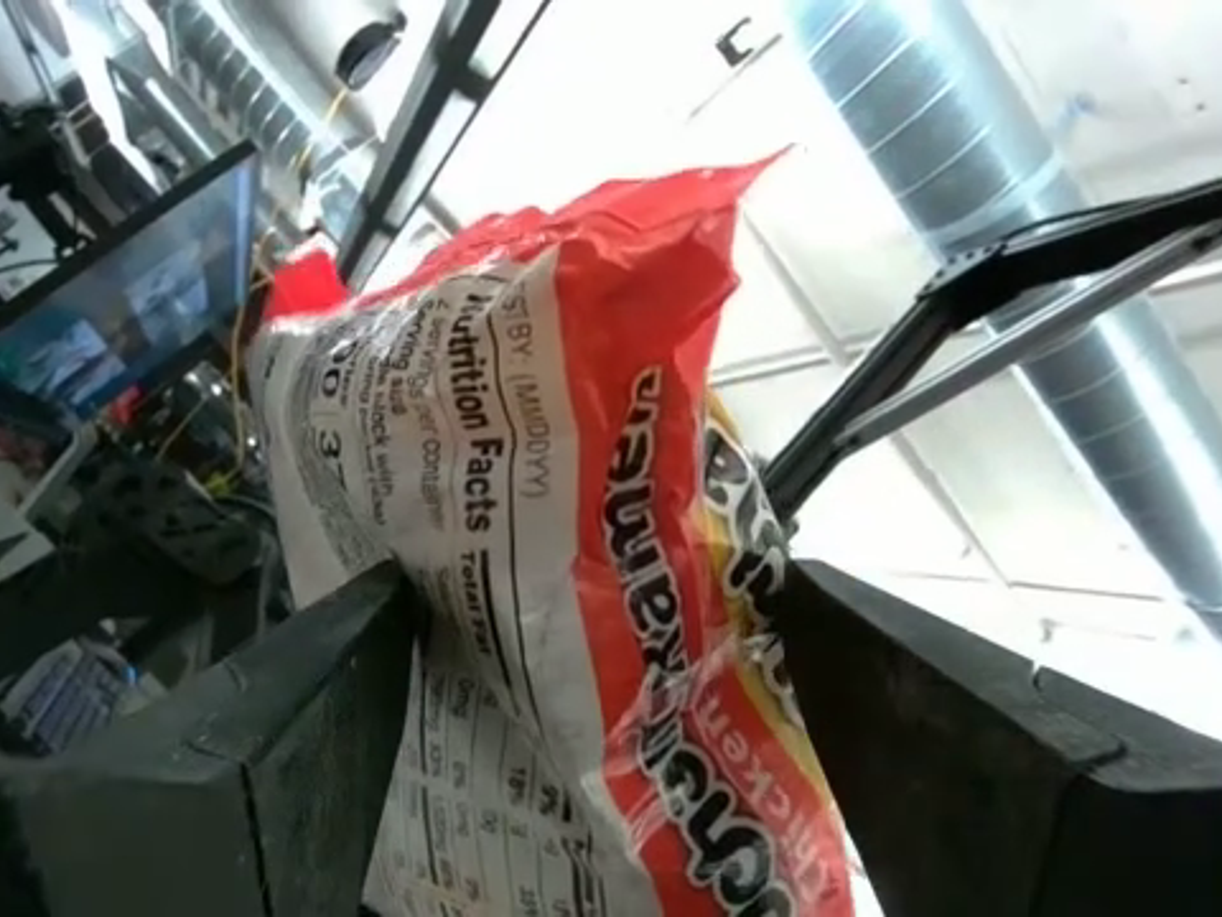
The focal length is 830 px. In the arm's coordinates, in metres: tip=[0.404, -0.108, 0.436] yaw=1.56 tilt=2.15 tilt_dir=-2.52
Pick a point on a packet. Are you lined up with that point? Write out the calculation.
Packet: at (546, 485)
Where the gripper would land, going straight down: (503, 721)
Gap right in the picture ≈ -0.011 m (measured in the arm's xy plane; from this camera angle, the point appears right of the landing spot)
Gap up in the picture ≈ -0.022 m (measured in the arm's xy plane; from this camera angle, the point appears above the landing spot)
Picture right, in the arm's axes = (cos(yaw), sin(yaw)) = (cos(1.56), sin(1.56)) = (0.011, 1.000)
Picture up, in the arm's axes = (-sin(yaw), cos(yaw)) = (-1.000, 0.011)
Move = gap right * picture right + gap up * picture up = -0.011 * (0.011, 1.000) + (-0.022) * (-1.000, 0.011) = (0.022, -0.011) m
New position = tip + move = (0.404, -0.108) + (0.022, -0.011) = (0.426, -0.119) m
Length of the move = sqrt(0.022^2 + (-0.011)^2) = 0.025 m
Lined up (within 0.02 m)? 0.025 >= 0.02, so no
